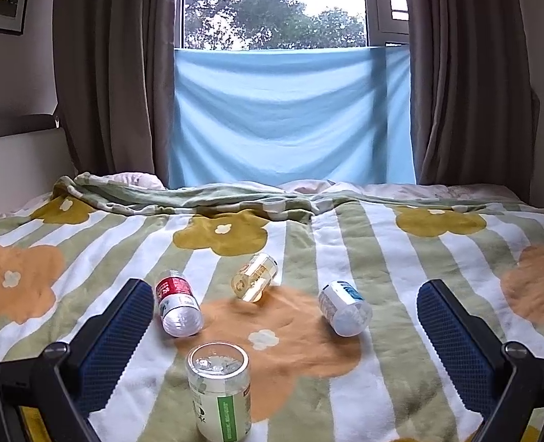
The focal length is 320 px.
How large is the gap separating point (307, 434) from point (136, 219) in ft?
2.459

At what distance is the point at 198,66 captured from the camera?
1.160 m

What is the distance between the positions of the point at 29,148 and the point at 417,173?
5.180 ft

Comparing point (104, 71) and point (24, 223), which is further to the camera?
point (104, 71)

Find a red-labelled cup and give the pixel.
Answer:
(178, 304)

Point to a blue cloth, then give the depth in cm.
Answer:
(290, 115), 125.8 cm

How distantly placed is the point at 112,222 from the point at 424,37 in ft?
4.173

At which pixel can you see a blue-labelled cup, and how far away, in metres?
[344,309], 0.412 metres

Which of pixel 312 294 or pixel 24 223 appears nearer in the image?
pixel 312 294

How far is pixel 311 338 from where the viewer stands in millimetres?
436

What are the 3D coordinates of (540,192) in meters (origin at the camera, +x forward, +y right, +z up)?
(0.992, 1.164, 0.093)

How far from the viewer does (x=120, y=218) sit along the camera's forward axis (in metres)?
0.853

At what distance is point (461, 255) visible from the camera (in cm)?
56.2

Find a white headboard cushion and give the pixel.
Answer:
[1,171]

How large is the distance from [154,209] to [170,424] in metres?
0.713

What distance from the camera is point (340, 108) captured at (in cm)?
125.4

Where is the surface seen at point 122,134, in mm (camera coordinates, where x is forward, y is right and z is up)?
(1086, -584, 325)

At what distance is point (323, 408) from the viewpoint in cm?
31.1

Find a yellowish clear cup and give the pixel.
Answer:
[254,276]

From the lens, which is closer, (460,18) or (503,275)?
(503,275)

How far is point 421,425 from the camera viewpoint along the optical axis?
10.29 inches

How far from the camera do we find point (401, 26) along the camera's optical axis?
1.069m
